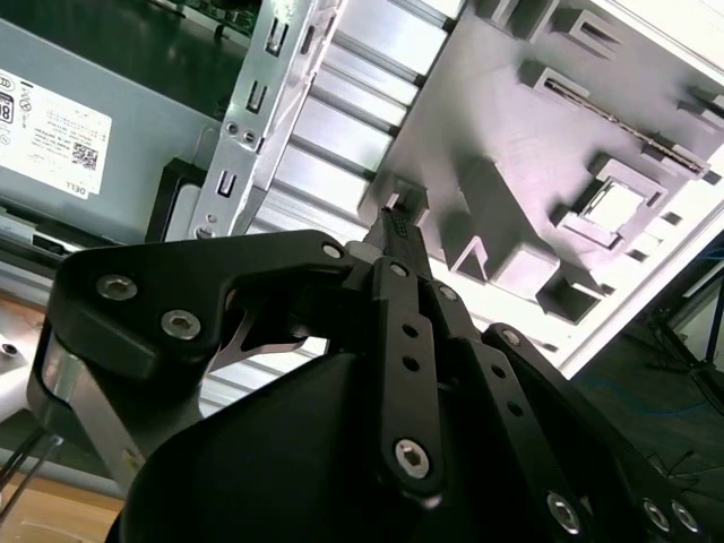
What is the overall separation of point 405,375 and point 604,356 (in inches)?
67.17

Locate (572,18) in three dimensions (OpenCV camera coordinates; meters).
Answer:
(0.131, -0.154, 0.273)

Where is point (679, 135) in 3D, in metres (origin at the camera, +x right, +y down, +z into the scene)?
(0.235, -0.098, 0.327)

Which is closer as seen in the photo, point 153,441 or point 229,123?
point 153,441

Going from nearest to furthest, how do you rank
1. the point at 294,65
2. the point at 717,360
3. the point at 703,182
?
1. the point at 294,65
2. the point at 703,182
3. the point at 717,360

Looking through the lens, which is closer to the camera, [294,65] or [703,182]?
[294,65]

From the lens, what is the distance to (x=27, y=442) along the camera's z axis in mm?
503

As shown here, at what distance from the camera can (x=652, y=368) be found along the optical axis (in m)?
1.567

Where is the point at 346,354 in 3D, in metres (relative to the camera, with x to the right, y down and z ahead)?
(-0.003, 0.018, 0.092)

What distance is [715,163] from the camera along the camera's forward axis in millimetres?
343

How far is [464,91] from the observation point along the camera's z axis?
12.45 inches

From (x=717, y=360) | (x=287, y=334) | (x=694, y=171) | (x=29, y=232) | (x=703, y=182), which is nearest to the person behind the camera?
(x=287, y=334)

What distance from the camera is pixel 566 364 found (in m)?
0.458

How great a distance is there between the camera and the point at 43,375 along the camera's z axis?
0.083 meters

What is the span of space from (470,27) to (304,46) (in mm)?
176

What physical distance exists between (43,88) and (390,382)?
18.9 cm

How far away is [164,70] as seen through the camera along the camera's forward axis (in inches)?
11.42

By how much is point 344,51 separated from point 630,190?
236mm

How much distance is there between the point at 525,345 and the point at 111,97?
0.180m

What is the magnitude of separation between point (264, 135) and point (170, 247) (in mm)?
91

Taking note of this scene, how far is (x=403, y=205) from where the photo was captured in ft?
1.161

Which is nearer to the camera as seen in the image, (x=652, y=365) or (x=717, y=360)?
(x=717, y=360)

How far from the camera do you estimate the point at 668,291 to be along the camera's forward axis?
1346 mm
